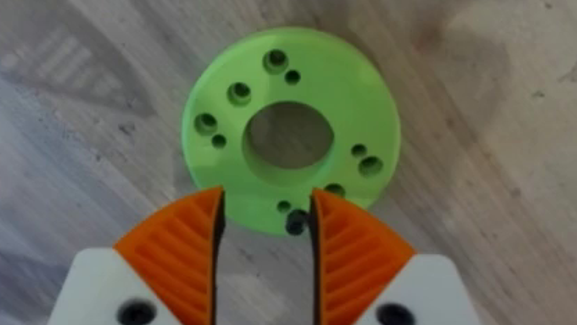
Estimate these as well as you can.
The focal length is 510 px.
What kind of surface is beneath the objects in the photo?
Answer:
A worn, wood-grained surface
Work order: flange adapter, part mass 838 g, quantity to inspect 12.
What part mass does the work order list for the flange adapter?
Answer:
The work order lists a part mass of 838 g.
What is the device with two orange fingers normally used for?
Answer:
Gripping and picking up objects
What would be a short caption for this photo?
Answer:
Gripper over a green ring
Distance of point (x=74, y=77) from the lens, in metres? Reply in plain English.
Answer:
In camera coordinates, point (x=74, y=77) has a depth of 0.215 metres.
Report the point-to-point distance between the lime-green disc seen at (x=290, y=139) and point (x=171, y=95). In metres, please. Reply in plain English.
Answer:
distance from the lime-green disc seen at (x=290, y=139) to point (x=171, y=95) is roughly 0.055 metres
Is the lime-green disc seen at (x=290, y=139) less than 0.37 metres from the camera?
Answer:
yes
